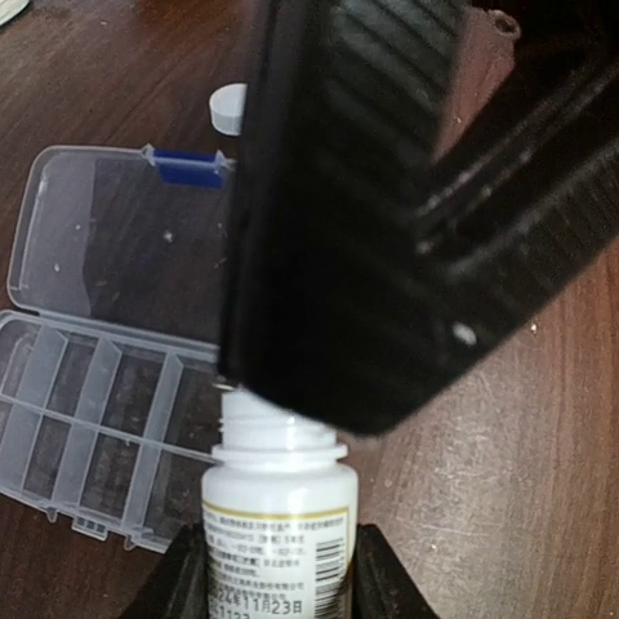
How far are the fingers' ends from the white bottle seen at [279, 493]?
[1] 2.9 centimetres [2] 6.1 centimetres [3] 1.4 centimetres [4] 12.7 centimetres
[1] 2.9 centimetres
